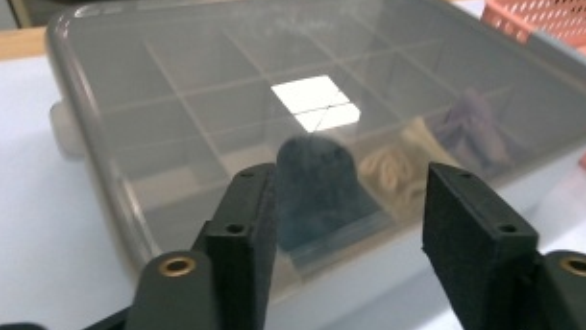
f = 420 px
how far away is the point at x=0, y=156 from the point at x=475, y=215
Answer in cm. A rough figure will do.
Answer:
I get 31cm.
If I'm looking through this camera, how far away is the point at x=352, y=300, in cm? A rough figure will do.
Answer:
It's 21cm away.
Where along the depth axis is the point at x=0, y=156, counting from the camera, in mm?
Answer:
About 287mm.
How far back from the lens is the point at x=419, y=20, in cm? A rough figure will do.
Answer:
Looks like 34cm.
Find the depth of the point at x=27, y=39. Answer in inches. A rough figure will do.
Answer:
Roughly 17in.
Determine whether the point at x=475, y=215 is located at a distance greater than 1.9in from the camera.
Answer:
Yes
